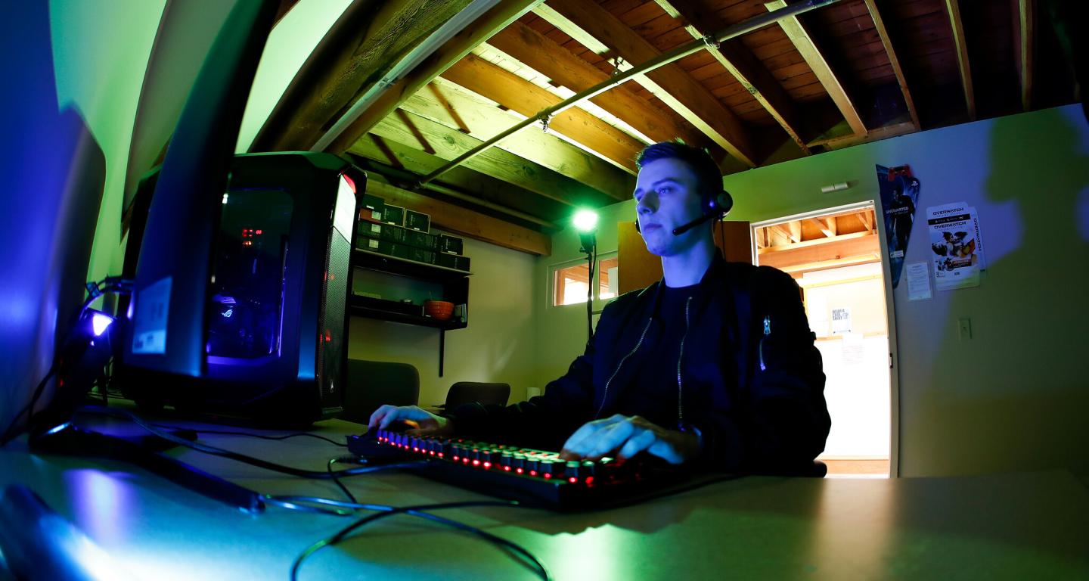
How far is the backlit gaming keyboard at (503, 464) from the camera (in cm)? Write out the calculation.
Opposite edges: (346, 443), (699, 478)
Actual span ~ 31.3 cm
Span in the image = sqrt((699 - 346)**2 + (478 - 443)**2) = 355 px
Focal length ~ 520 px
Distance from the camera = focal length * actual span / span in the image = 520 * 31.3 / 355 = 45.8 cm
